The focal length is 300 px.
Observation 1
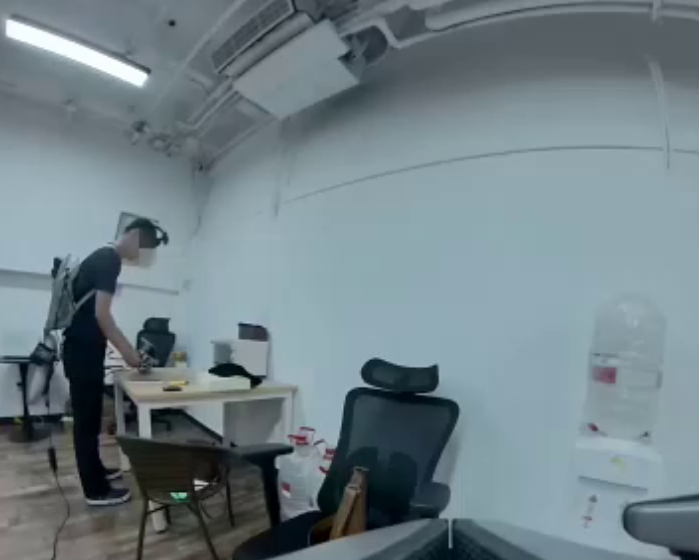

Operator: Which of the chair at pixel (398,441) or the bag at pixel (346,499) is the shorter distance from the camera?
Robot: The bag
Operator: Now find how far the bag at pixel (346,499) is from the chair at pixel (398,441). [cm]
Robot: 46 cm
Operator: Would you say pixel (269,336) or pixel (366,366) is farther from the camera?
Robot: Pixel (269,336)
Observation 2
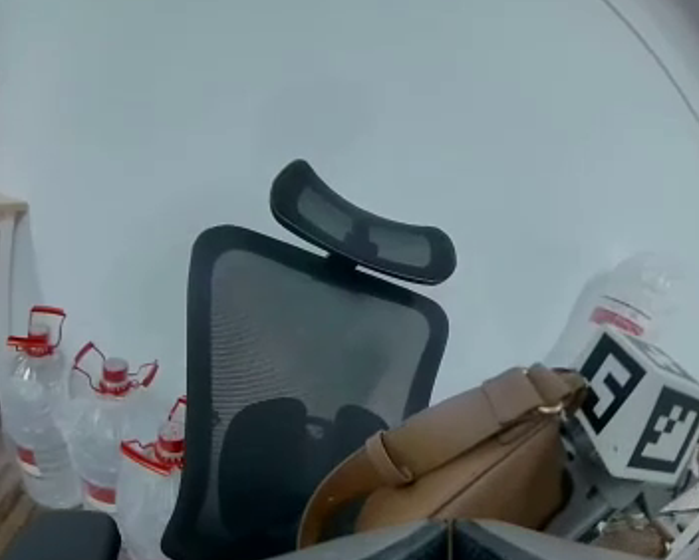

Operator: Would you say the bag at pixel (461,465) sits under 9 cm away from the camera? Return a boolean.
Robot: False
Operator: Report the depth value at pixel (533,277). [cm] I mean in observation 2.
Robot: 84 cm
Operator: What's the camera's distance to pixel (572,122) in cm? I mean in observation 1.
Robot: 122 cm
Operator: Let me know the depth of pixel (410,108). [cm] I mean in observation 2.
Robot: 76 cm
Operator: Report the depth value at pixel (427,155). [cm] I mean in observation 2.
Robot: 78 cm
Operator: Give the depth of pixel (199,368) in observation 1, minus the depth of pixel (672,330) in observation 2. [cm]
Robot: 251 cm
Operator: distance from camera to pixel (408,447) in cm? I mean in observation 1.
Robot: 106 cm
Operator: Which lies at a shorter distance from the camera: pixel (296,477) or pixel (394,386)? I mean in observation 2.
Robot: Pixel (296,477)
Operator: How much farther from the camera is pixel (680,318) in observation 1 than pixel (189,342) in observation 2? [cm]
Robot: 23 cm
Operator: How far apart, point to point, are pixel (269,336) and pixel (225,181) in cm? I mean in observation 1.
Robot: 222 cm
